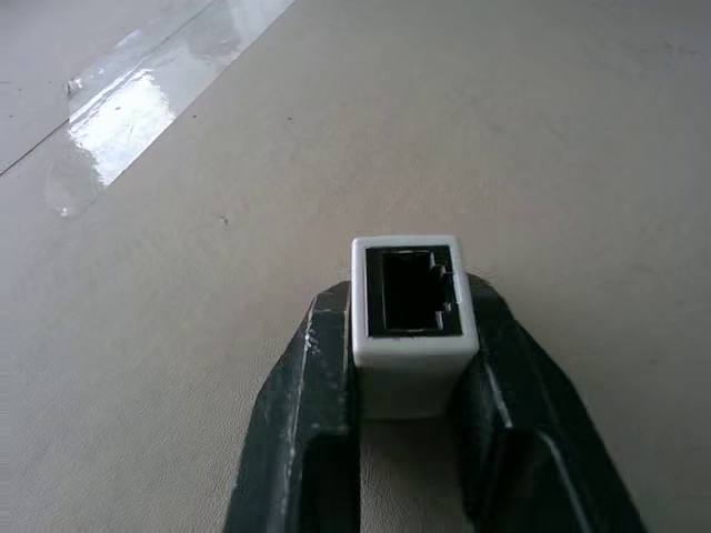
which one is more distant point x=323, y=310 or point x=603, y=185
Answer in JSON.
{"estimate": "point x=603, y=185"}
Is the distance from the camera to point x=274, y=228 smaller than the distance from the camera to the white coupler located at x=412, y=304? Answer in JSON.
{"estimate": false}
How big is the depth gap between point x=140, y=141 and point x=22, y=401? Report lengths in m. Answer in JSON.
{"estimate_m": 0.057}
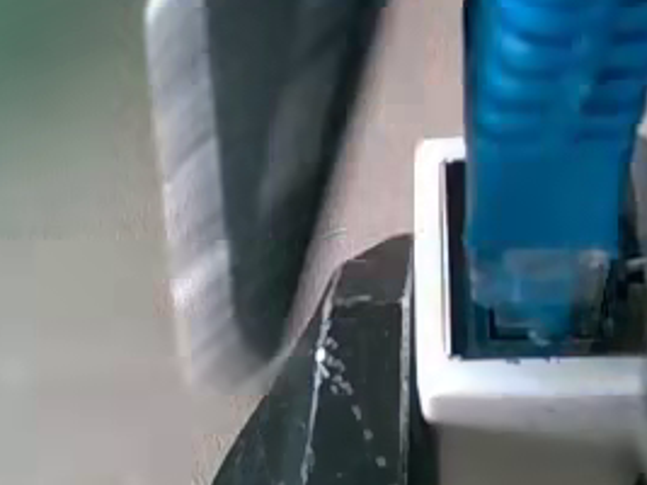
which one is more distant point x=355, y=338 or point x=37, y=331
Answer in JSON.
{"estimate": "point x=37, y=331"}
How big is the depth gap between point x=8, y=110 and the white coupler located at x=527, y=391? Report lengths in m. Answer in JSON.
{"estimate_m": 0.064}
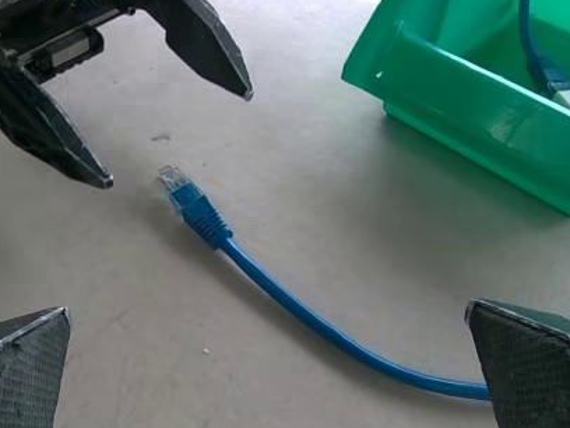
which one is more distant point x=104, y=237 or point x=464, y=160
Answer in JSON.
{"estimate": "point x=464, y=160"}
How big is the depth gap between point x=277, y=70 and point x=398, y=301? Report lengths in m. Answer in JSON.
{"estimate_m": 0.093}
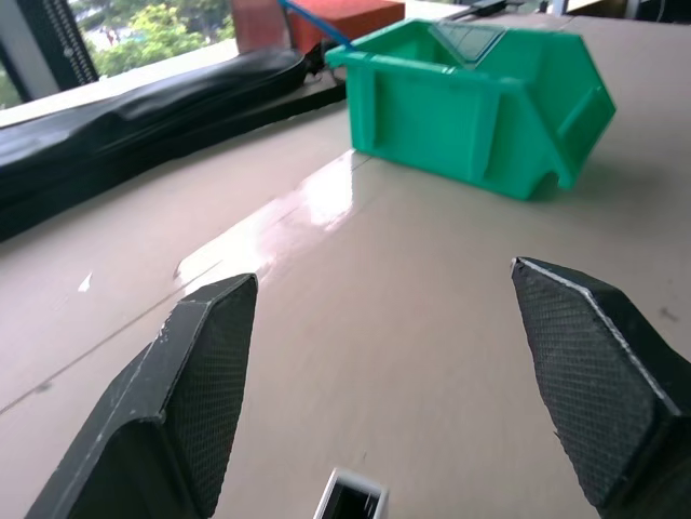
which one is more distant the white coupler located at x=349, y=500 or point x=222, y=386
Answer in JSON.
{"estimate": "white coupler located at x=349, y=500"}
How big is the depth gap between point x=292, y=94 and point x=273, y=158? Report lengths in m. Answer in JSON.
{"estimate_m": 0.095}
